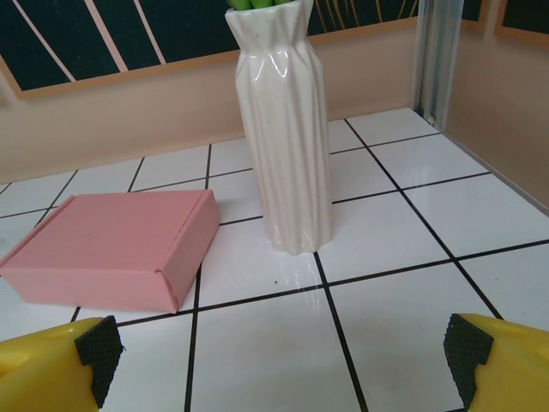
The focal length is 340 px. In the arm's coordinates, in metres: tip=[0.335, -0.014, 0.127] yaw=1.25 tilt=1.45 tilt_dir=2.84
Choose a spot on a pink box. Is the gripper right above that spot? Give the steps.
Pink box: pixel (118, 251)
Where the gripper would land: below the image
Error right in the image ≈ -0.134 m
Error up in the image ≈ 0.139 m
Image right, in the arm's axes = (cos(yaw), sin(yaw)) = (cos(1.25), sin(1.25)) = (0.315, 0.949)
Image up, in the arm's axes = (-sin(yaw), cos(yaw)) = (-0.949, 0.315)
Move = error right × image right + error up × image up = -0.134 × (0.315, 0.949) + 0.139 × (-0.949, 0.315) = (-0.174, -0.083) m
Target = tip + move = (0.335, -0.014) + (-0.174, -0.083) = (0.161, -0.097) m
Length of the move = √((-0.174)² + (-0.083)²) = 0.193 m
Lined up (within 0.02 m)? 0.193 ≥ 0.02, so no
